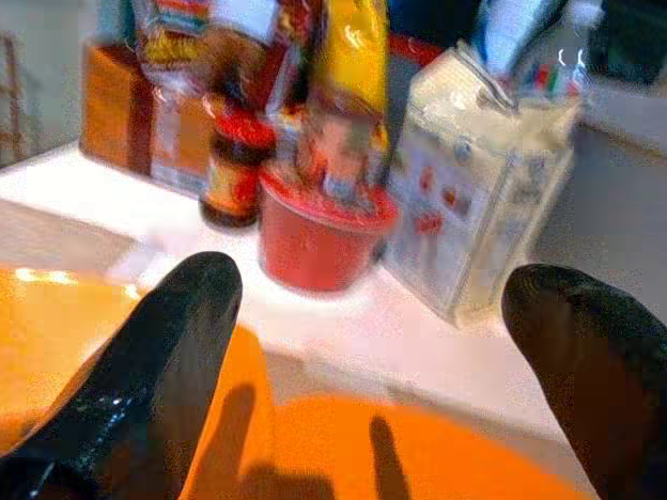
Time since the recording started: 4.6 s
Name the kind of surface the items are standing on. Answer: A white tabletop
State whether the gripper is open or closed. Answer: Open
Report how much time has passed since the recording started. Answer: 4.6 seconds have passed since the recording started.
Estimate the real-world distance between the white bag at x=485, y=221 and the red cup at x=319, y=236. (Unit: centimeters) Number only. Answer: 13.7
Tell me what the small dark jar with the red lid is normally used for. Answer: Holding food or sauce
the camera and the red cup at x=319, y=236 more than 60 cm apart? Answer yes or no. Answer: no
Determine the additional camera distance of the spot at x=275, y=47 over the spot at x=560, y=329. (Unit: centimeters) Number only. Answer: 32.4
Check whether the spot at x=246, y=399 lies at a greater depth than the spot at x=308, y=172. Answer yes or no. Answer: no
